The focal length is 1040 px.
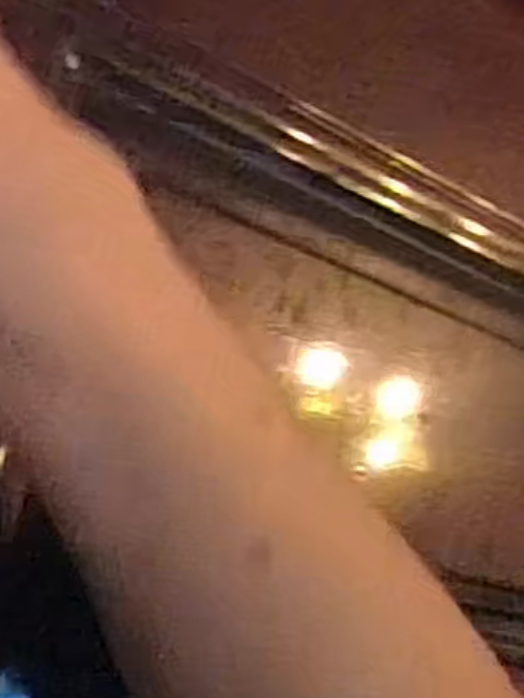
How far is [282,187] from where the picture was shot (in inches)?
19.91

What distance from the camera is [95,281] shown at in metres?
0.187

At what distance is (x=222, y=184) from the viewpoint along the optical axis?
0.528 m

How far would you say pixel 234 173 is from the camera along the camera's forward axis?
52.3 cm

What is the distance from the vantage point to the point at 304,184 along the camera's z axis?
1.620 feet

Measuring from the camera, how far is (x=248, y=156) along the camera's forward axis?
516mm

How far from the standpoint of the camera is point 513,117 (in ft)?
1.590

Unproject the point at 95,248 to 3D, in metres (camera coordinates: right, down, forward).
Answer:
(-0.030, -0.017, 0.188)

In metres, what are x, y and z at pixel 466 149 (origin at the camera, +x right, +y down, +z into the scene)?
(0.094, -0.090, 0.496)

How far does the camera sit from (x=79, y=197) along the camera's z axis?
0.627ft

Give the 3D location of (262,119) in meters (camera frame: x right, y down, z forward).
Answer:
(0.000, -0.106, 0.508)

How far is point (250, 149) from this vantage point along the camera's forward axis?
1.688 feet
